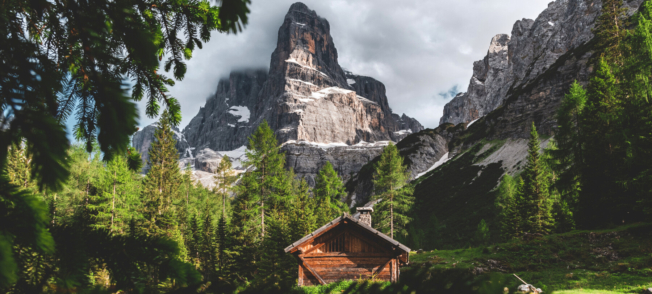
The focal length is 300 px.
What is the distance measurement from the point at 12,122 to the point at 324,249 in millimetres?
15283

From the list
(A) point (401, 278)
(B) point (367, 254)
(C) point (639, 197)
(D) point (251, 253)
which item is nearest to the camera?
(A) point (401, 278)

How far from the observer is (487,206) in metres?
62.8

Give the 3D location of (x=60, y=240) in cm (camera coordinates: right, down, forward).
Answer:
(-102, 36, 116)

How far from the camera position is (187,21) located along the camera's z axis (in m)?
2.72

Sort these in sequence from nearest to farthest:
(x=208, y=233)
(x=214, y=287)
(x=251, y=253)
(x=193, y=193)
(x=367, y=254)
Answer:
(x=214, y=287)
(x=367, y=254)
(x=251, y=253)
(x=208, y=233)
(x=193, y=193)

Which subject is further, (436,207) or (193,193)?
(436,207)

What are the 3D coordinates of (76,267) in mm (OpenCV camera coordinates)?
(-922, 445, 1116)

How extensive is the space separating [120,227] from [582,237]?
3376cm

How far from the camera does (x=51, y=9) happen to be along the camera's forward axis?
151cm

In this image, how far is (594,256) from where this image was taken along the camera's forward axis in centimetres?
1611

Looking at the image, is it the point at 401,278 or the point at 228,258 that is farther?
the point at 228,258

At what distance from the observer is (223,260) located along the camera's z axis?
86.3 ft

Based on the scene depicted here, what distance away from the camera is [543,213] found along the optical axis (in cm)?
3284

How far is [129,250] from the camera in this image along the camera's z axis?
124 cm

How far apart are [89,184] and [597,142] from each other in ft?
143

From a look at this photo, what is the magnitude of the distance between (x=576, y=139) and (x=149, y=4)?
3164cm

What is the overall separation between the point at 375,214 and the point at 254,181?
14.4 meters

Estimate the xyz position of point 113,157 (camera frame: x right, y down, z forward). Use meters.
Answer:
(-1.14, 0.06, 1.62)

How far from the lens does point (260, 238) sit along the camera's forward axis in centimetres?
2273

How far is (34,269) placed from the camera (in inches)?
48.4

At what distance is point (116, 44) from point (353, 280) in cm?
1448

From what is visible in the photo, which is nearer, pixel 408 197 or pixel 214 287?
pixel 214 287
